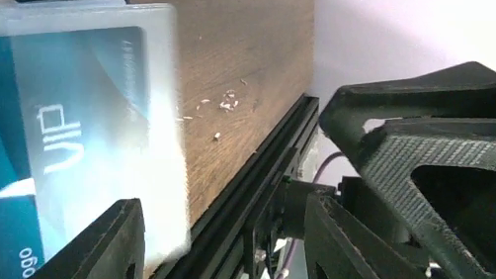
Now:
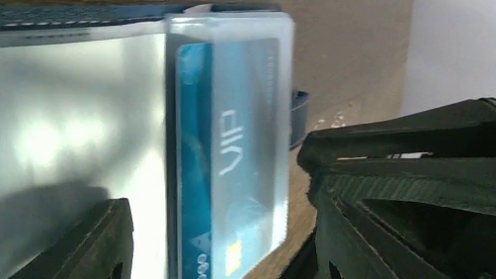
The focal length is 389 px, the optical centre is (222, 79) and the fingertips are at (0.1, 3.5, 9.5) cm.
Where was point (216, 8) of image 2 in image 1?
out of view
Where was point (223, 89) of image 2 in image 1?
[38, 83]
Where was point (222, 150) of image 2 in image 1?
[47, 147]
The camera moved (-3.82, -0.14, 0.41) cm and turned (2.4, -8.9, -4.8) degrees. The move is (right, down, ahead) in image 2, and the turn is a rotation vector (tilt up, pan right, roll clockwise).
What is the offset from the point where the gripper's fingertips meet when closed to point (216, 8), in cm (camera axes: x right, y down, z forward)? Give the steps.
Match in image 1: out of view, so can't triangulate
Depth by eye ≈ 13.0 cm
Right of the camera = (x − centre x) × depth ÷ focal length = (216 − 222) × 13.0 ÷ 389 = -0.2 cm
Down from the camera = (y − centre y) × depth ÷ focal length = (8 − 79) × 13.0 ÷ 389 = -2.4 cm
From the fingertips = (right, down, depth) − fingertips = (-0.2, -2.4, 13.0) − (0.1, 3.5, 9.5) = (-0.3, -5.9, 3.5) cm
Between the fingers? no
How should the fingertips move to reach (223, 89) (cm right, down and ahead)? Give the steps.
Match in image 1: (38, 83)
Lens distortion: small
Without the rotation = (38, 83) rotated by (-2.4, 8.9, 4.8) degrees = (107, 87)
Parallax in x = 107 − 223 = -116 px
Pixels from centre = 107 − 222 = -115 px
Depth = (focal length × move right − pixels from centre × move ahead) ÷ parallax = (389 × (-3.82) − (-115) × 0.41) ÷ (-116) = (-1485.98 − (-47.15)) ÷ (-116) = -1438.83 ÷ (-116) = 12.4 cm
Right of the camera = (x − centre x) × depth ÷ focal length = (223 − 222) × 12.4 ÷ 389 = 0.0 cm
Down from the camera = (y − centre y) × depth ÷ focal length = (89 − 79) × 12.4 ÷ 389 = 0.3 cm
From the fingertips = (right, down, depth) − fingertips = (0.0, 0.3, 12.4) − (0.1, 3.5, 9.5) = (-0.1, -3.2, 2.9) cm
Between the fingers? no
